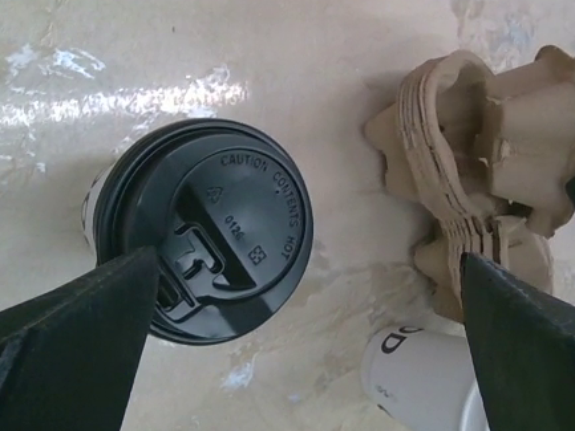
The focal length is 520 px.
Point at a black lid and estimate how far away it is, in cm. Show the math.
Location: (207, 191)
Edges: (141, 139), (272, 312)
Apparent span = sqrt((272 - 141)^2 + (312 - 139)^2) = 217 px
Physical span: about 8.5 cm
Depth = focal length * physical span / apparent span = 520 * 8.5 / 217 = 20.4 cm
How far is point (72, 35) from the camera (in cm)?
27.2
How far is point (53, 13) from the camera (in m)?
0.267
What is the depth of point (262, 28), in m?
0.339
